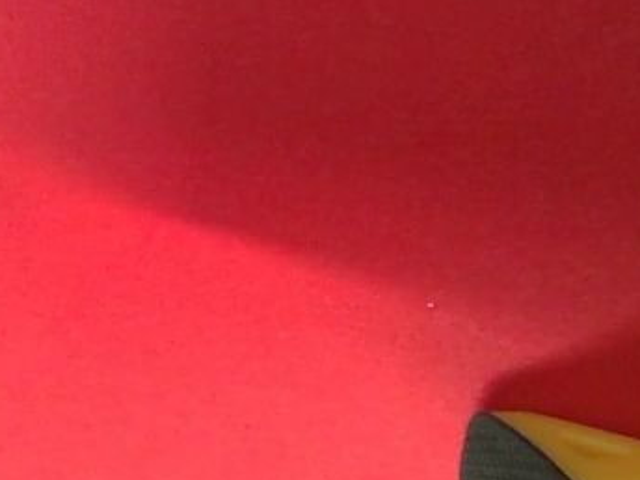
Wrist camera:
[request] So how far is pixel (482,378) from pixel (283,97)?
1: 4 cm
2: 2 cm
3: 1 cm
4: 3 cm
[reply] 1
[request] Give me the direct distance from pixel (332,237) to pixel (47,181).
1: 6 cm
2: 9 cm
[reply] 1
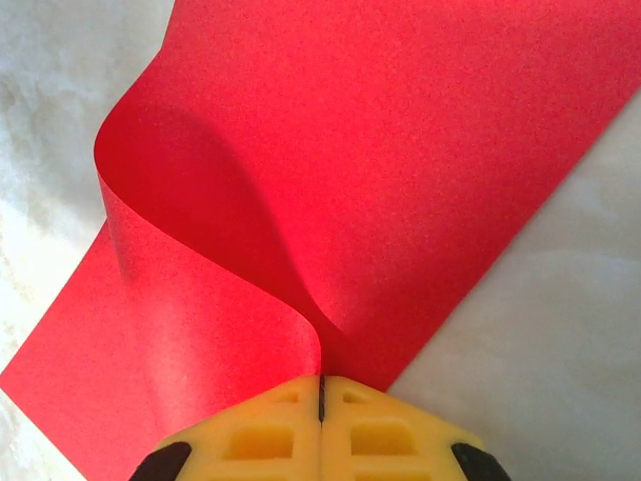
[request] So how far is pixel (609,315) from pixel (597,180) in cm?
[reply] 2 cm
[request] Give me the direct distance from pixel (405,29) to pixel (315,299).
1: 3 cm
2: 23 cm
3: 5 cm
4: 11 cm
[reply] 3
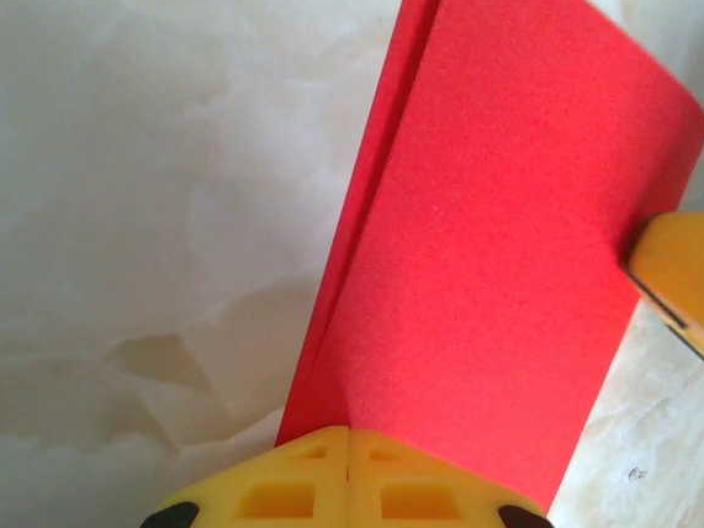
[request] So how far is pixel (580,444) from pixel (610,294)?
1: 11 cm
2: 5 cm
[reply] 2
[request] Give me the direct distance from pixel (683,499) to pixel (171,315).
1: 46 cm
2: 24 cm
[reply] 2
